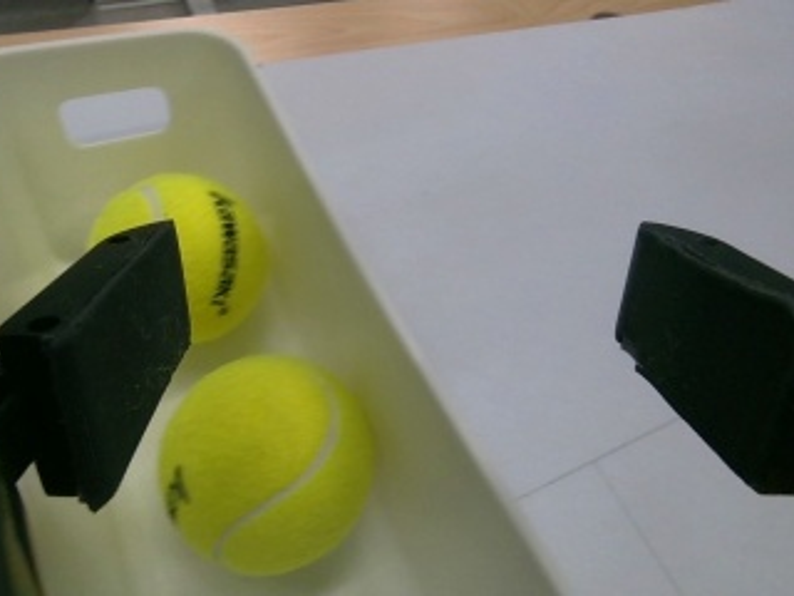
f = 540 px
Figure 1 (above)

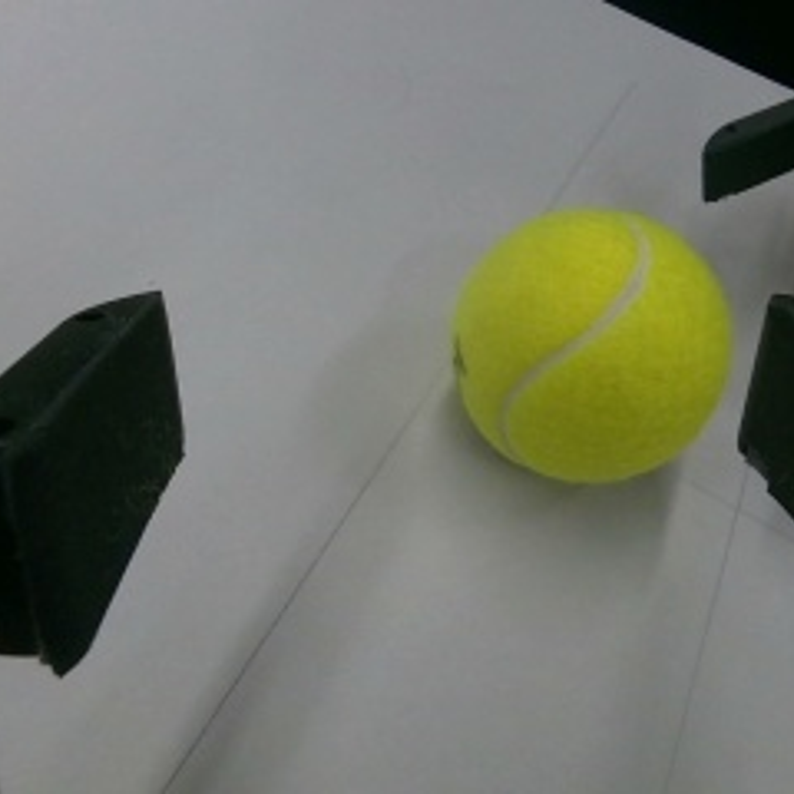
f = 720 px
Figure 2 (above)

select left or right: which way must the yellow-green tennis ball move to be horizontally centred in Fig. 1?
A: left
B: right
B
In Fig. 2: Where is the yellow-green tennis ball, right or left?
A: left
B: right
B
